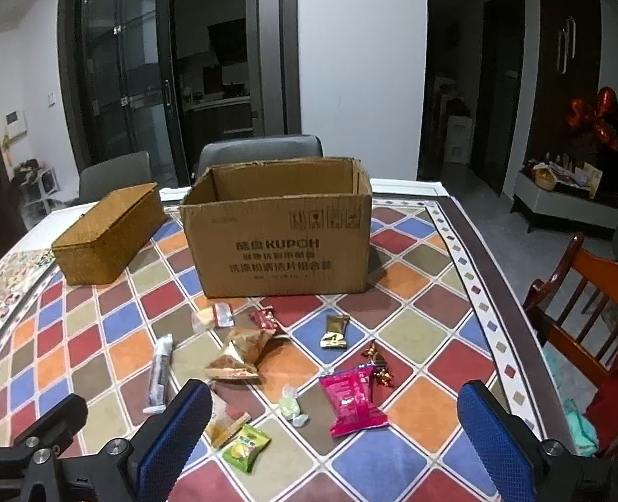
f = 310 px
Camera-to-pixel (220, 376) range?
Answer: roughly 303 millimetres
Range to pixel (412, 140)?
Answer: roughly 1426 millimetres
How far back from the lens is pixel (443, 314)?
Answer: roughly 378 millimetres
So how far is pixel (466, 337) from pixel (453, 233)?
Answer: roughly 262 millimetres
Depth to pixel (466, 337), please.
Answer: roughly 341 millimetres
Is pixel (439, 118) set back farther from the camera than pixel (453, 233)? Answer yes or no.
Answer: yes
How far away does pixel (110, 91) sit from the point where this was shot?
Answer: roughly 1469 millimetres
